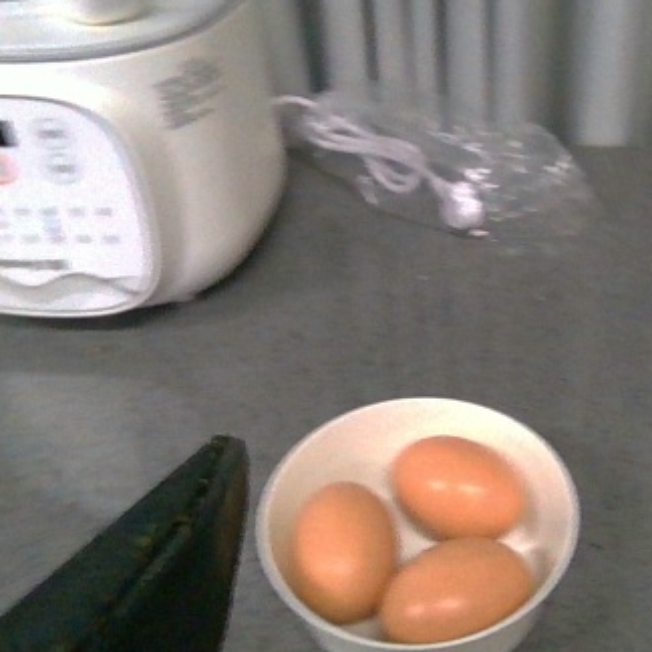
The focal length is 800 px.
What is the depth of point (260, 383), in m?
0.44
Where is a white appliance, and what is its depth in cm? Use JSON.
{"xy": [71, 149], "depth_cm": 39.9}
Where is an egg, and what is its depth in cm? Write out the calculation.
Location: (345, 532)
Opposite edges: (290, 542), (395, 563)
Apparent size = sqrt((395 - 290)^2 + (563 - 542)^2) = 107 px
Real size: about 4.0 cm
Distance from the camera = focal length * real size / apparent size = 800 * 4.0 / 107 = 29.9 cm
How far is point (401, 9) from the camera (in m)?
0.63
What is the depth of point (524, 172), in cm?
56.1
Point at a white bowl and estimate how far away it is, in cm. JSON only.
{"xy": [357, 445], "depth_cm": 34.5}
